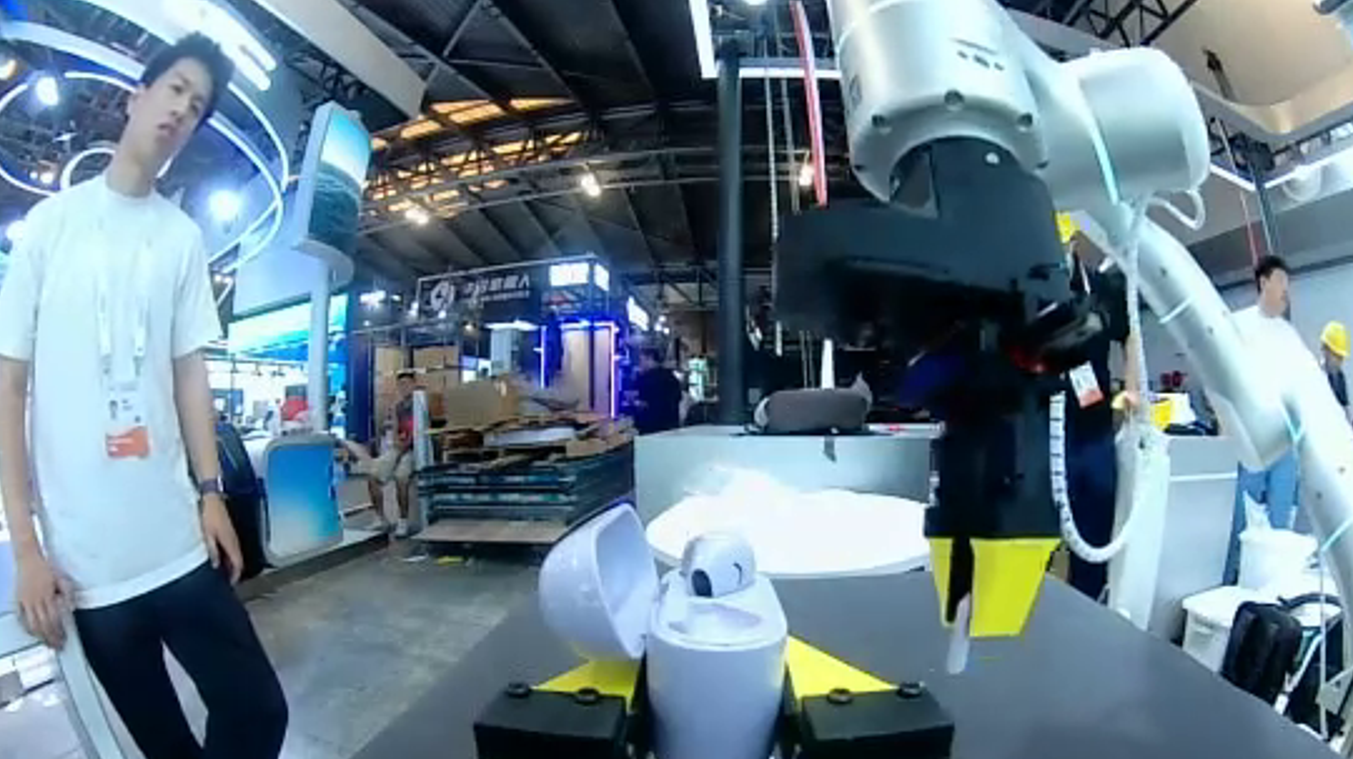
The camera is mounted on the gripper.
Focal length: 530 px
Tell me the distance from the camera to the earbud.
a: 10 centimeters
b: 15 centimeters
a
